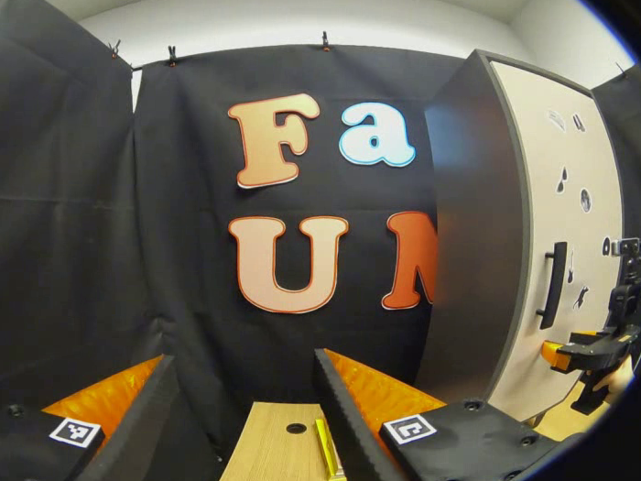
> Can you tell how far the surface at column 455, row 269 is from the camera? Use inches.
24.2 inches.
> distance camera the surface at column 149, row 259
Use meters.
0.765 meters.
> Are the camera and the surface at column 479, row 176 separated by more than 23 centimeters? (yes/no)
Yes.
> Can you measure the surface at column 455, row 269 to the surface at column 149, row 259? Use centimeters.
82.8 centimeters.
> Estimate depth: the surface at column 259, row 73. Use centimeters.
83.0 centimeters.
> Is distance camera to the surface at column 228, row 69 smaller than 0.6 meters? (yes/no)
No.
